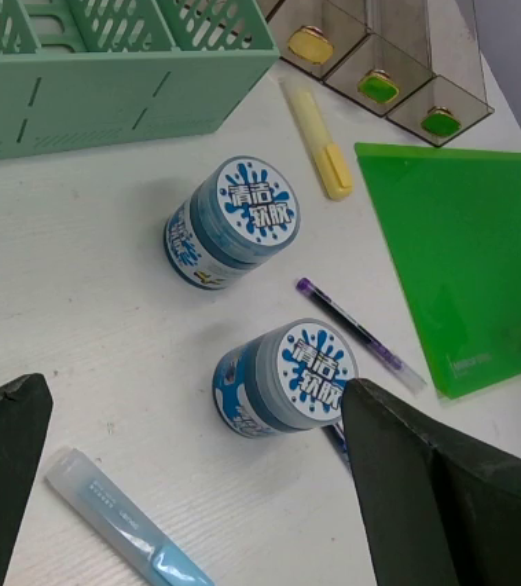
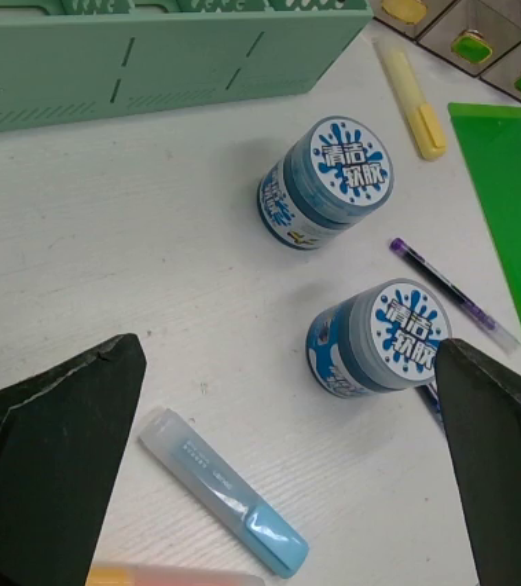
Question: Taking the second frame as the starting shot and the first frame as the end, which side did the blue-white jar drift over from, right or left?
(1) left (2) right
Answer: (2)

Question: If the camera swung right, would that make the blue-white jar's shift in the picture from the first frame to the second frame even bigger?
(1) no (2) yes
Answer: (1)

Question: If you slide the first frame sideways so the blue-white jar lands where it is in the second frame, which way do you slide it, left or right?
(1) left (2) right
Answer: (2)

